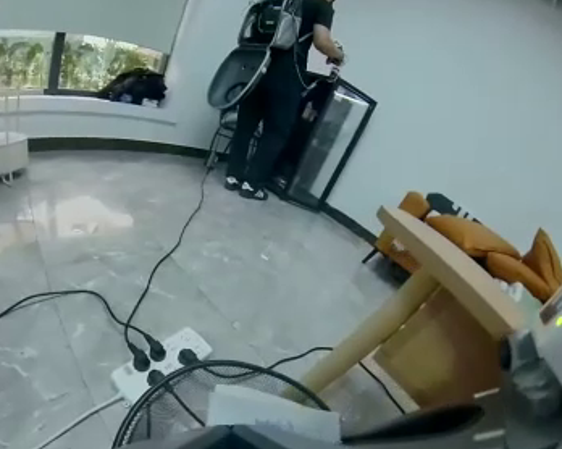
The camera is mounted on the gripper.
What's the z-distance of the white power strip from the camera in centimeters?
Roughly 44.7 cm from the viewpoint.
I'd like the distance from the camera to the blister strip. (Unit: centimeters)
This photo doesn't show any blister strip.
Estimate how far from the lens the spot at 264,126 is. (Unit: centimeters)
158.5 cm.
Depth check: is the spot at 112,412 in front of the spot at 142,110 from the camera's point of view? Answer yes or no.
yes
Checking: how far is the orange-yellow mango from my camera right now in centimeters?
I can't see the orange-yellow mango here.
